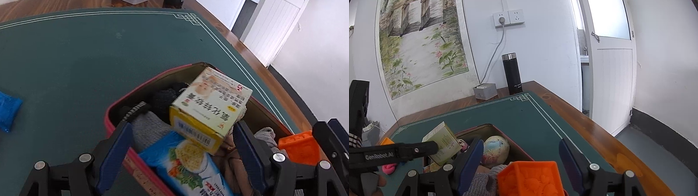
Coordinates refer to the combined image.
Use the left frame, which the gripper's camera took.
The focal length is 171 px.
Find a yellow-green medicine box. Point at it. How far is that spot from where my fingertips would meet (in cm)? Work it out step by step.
Where the fingertips would meet: pixel (181, 122), depth ≈ 13.1 cm
Yellow-green medicine box: pixel (209, 104), depth ≈ 12.5 cm
Ahead = object depth − fingertip depth = 12.5 − 13.1 = -0.6 cm
Right of the fingertips ≈ 2.0 cm
Down from the fingertips ≈ -1.5 cm
Distance = √(ahead² + right² + down²) = √((-0.6)² + 2.0² + (-1.5)²) = 2.6 cm
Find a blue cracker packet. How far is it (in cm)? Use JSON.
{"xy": [194, 174], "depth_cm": 12.5}
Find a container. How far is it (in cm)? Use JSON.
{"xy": [152, 182], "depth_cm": 13.0}
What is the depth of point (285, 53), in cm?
145.7
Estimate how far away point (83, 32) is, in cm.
31.8
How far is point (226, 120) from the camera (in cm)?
11.6
